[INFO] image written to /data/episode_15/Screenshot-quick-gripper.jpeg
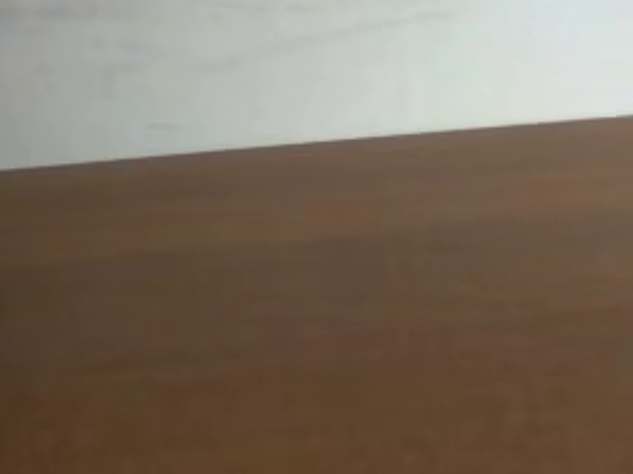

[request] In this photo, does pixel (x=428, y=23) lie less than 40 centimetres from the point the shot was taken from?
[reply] no
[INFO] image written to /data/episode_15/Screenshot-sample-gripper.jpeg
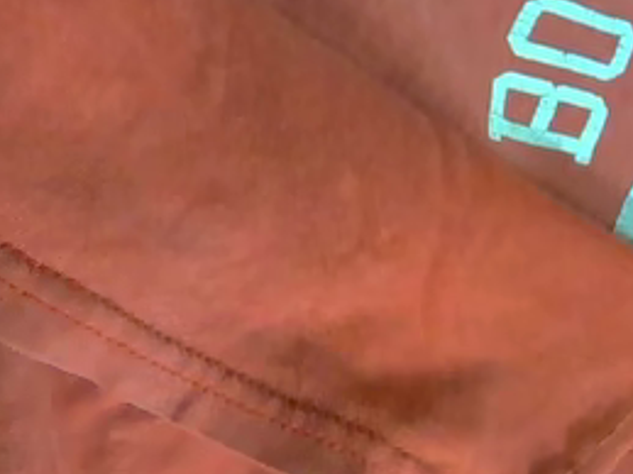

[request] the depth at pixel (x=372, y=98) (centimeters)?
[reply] 17.9 centimetres
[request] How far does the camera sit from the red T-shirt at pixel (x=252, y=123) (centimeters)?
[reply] 16.5 centimetres
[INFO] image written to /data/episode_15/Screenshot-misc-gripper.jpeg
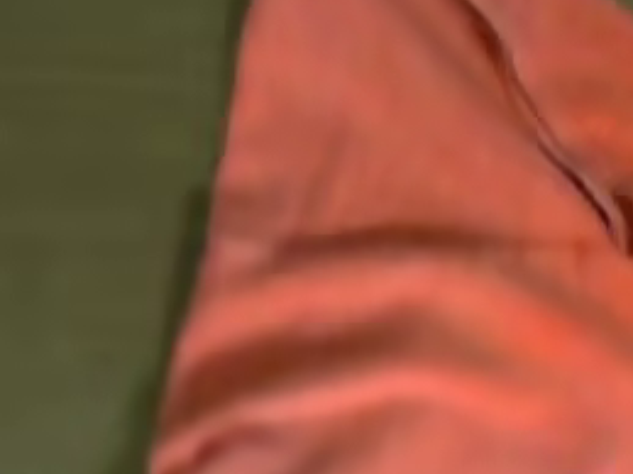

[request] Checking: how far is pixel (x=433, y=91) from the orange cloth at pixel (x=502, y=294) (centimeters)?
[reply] 6.7 centimetres
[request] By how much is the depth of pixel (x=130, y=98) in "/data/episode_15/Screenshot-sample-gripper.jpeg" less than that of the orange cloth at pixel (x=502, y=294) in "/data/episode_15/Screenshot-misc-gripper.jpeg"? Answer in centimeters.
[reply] 9.5 centimetres
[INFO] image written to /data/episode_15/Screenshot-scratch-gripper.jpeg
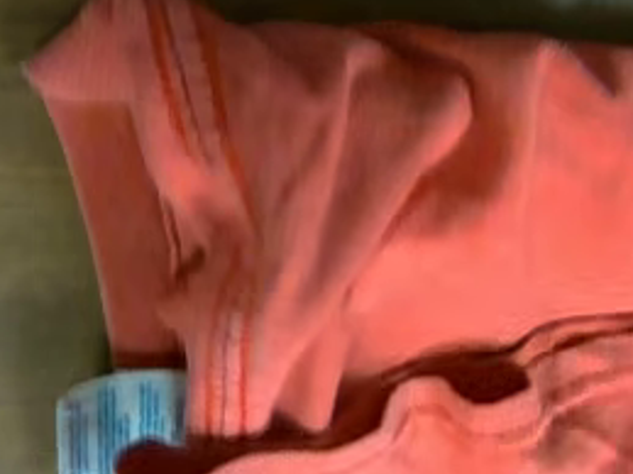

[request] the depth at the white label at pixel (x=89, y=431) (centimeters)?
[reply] 16.1 centimetres
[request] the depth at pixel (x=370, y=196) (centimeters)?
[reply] 13.7 centimetres
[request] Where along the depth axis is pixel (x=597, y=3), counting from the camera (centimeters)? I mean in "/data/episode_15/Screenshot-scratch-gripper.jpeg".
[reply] 17.1 centimetres
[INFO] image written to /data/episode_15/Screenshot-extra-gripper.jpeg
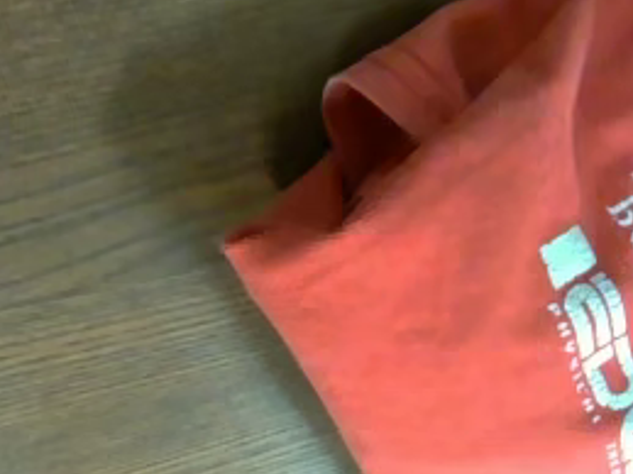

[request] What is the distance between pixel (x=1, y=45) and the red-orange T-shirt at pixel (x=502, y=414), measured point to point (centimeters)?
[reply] 15.0 centimetres
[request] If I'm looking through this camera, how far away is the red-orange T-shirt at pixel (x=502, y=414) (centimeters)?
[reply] 20.8 centimetres
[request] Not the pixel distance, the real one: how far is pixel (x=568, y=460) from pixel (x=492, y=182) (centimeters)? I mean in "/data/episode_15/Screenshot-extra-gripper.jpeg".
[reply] 8.6 centimetres
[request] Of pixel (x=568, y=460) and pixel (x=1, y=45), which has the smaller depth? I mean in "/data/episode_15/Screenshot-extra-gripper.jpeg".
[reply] pixel (x=1, y=45)
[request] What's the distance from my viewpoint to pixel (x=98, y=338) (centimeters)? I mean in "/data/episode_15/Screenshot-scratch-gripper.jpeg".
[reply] 17.0 centimetres
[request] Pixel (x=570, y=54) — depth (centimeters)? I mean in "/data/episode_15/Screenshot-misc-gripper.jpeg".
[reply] 25.4 centimetres
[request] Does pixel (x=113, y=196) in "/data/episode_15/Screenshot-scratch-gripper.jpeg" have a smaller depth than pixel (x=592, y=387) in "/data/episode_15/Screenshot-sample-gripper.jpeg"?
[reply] yes
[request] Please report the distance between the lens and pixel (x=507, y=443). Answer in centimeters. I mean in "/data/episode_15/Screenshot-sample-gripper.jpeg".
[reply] 21.0 centimetres
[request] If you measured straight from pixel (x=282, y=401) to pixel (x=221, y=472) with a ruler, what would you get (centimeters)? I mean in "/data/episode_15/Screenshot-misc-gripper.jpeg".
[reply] 2.8 centimetres
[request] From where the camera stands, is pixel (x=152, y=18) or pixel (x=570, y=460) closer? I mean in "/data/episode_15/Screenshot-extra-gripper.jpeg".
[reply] pixel (x=152, y=18)
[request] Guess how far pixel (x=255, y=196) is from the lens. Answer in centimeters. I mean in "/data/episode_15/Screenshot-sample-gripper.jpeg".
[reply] 16.6 centimetres
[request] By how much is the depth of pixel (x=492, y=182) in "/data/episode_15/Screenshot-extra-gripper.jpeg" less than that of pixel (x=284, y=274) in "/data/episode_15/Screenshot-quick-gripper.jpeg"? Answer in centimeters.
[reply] 27.8 centimetres
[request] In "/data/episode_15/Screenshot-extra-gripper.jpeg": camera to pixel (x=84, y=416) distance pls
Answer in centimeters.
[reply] 20.3 centimetres
